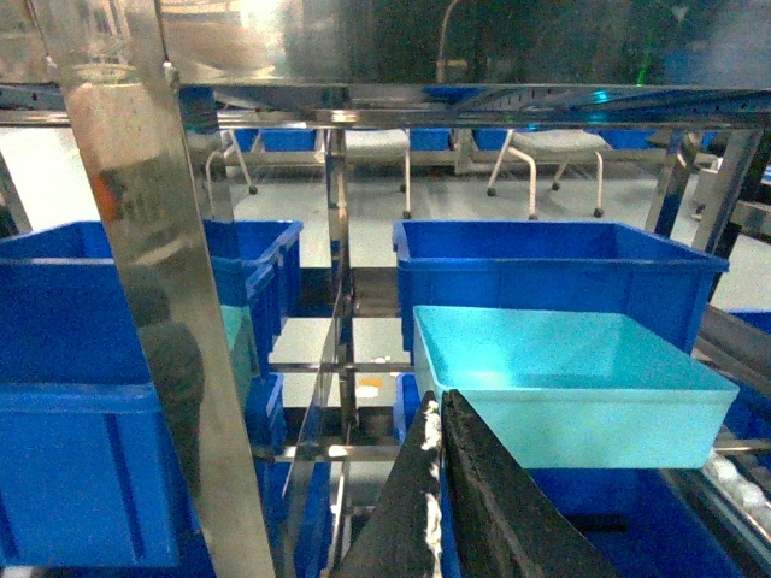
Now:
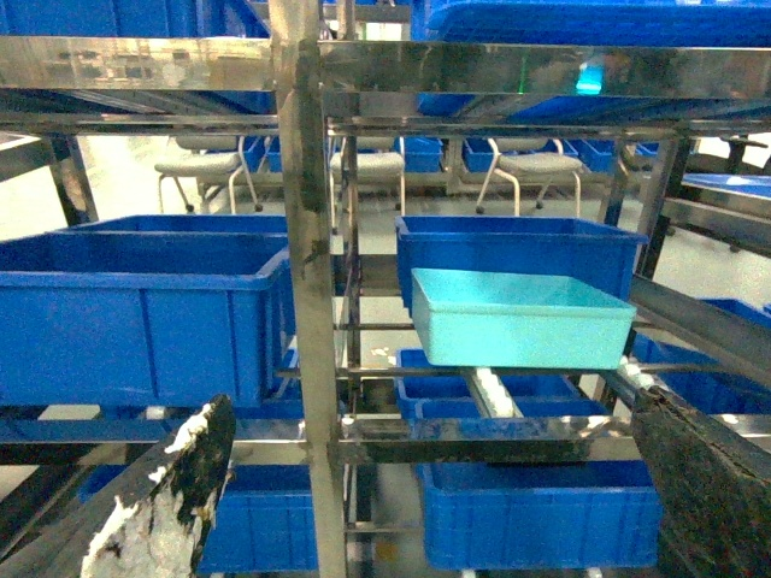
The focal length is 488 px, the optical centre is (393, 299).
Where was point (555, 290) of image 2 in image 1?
[603, 334]
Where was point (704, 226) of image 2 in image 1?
out of view
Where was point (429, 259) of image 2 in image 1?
[436, 293]
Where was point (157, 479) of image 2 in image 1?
on the gripper
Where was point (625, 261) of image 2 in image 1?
[697, 295]
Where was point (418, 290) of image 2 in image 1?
[421, 351]
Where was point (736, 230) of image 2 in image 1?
out of view
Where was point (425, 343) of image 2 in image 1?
hidden
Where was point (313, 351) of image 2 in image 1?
[233, 546]
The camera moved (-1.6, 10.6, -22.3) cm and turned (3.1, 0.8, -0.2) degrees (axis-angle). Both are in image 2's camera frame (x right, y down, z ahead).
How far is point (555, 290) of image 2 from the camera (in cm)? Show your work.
In image 1: (603, 334)
Lens distortion: small
Corrected for the turn = (603, 334) rotated by (-3.1, -0.8, 0.2) degrees = (596, 361)
Parallax in y = 361 - 290 = 71 px
Pixels from centre = 361 - 299 = 62 px
Depth = (focal length · move down - pixels from centre · move ahead) / parallax = (488 · 10.6 - 62 · (-22.3)) / 71 = (5172.8 - (-1382.6)) / 71 = 6555.4 / 71 = 92.3 cm
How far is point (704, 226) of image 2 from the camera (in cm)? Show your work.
In image 1: out of view, so can't triangulate
Estimated depth ≈ 100.6 cm
